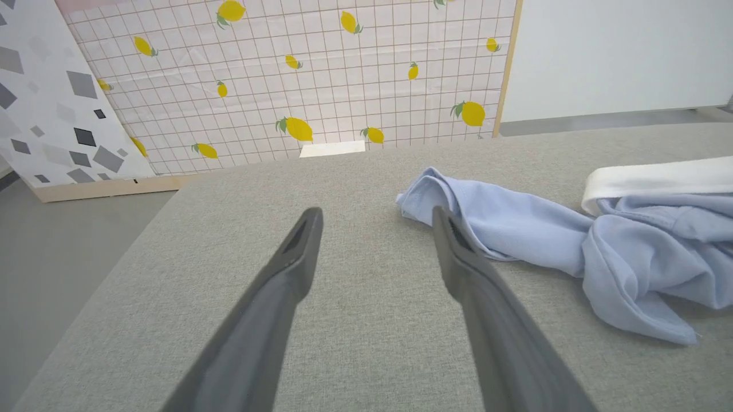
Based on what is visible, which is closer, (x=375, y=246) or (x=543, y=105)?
(x=375, y=246)

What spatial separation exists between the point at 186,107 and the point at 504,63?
0.999 m

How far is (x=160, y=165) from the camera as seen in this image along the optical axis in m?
1.003

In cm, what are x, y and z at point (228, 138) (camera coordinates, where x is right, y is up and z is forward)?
(-46.7, 19.3, 95.3)

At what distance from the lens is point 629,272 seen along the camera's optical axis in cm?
19.5

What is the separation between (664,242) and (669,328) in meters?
0.060

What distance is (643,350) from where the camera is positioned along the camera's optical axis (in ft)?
0.608

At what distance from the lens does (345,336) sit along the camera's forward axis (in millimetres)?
214

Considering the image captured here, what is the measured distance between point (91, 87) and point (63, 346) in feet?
3.045

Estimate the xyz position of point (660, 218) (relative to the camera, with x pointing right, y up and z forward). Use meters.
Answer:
(0.232, -0.019, 0.208)

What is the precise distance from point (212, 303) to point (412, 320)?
0.179m

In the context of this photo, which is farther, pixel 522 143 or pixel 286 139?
pixel 286 139

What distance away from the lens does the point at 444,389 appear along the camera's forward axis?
18.2 centimetres

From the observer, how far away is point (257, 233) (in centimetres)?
31.6

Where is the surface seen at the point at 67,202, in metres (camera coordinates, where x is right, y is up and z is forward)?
(-1.220, -0.031, 1.097)

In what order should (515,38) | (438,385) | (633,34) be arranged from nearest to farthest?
1. (438,385)
2. (515,38)
3. (633,34)

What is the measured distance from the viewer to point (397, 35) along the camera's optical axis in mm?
785

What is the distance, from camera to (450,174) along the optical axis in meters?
0.372

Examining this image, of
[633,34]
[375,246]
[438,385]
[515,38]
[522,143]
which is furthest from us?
[633,34]

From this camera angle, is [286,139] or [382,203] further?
[286,139]

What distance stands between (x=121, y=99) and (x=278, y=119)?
487 mm

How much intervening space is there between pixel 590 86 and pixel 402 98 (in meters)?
0.808

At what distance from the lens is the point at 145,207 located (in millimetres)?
1017
